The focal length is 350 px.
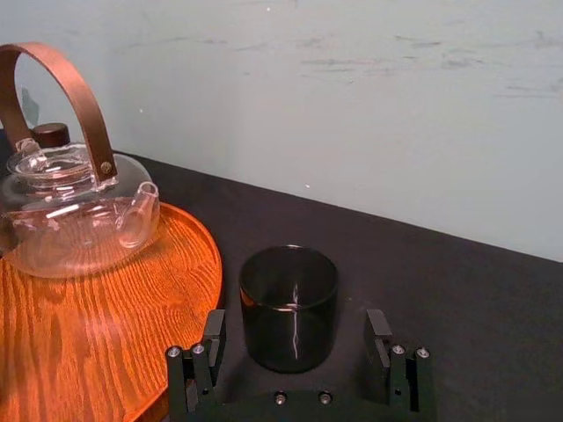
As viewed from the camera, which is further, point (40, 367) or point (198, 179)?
point (198, 179)

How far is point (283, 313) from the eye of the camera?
194 mm

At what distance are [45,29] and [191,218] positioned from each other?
48.5 cm

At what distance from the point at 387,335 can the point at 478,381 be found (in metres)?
0.104

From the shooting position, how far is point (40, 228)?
10.83 inches

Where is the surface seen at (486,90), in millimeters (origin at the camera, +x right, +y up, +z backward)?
(177, 110, -299)

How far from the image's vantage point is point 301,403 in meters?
0.125

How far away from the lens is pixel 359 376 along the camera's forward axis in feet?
0.725

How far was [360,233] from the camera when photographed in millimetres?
364

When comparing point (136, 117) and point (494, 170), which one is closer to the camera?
point (494, 170)

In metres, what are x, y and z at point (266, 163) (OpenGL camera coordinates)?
(-0.022, 0.069, -0.457)

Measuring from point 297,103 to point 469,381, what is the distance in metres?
0.312

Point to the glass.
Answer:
(288, 306)

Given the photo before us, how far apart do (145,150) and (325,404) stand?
54.2 cm

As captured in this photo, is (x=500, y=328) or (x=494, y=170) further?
(x=494, y=170)

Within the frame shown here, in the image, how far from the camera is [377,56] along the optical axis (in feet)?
1.090

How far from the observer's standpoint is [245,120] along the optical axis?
0.443 meters

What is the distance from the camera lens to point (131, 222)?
11.52 inches
